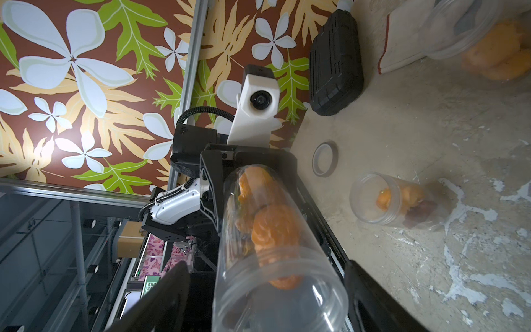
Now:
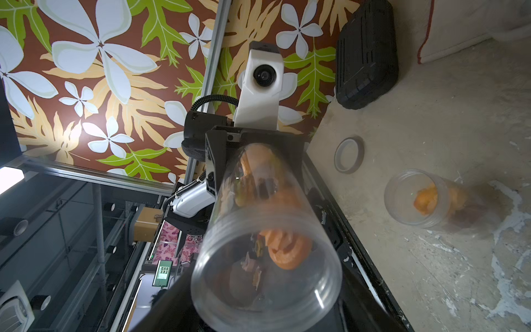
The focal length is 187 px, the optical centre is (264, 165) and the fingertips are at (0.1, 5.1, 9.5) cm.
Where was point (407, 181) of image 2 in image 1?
[368, 183]
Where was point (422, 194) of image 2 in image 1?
[383, 193]
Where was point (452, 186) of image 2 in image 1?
[404, 185]
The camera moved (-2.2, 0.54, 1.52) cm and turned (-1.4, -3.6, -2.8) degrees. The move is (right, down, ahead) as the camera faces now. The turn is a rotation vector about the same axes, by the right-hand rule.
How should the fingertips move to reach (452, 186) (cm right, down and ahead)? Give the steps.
In image 1: (404, 185)
Lens distortion: small
Corrected for the turn = (404, 185) rotated by (1.4, 3.6, 2.8) degrees = (422, 189)
Shift in x = 422 - 452 = -30 px
Pixels from centre = 422 - 264 = 158 px
Depth = (focal length * move right - pixels from centre * move ahead) / shift = (187 * (-2.2) - 158 * 1.52) / (-30) = (-411.4 - 240.16) / (-30) = -651.56 / (-30) = 21.7 cm
Right of the camera: about 21.9 cm
Down from the camera: about 2.3 cm
From the fingertips = (right, down, depth) - fingertips = (21.9, 2.3, 21.7) - (0.1, 5.1, 9.5) = (21.8, -2.8, 12.2) cm
Between the fingers? no
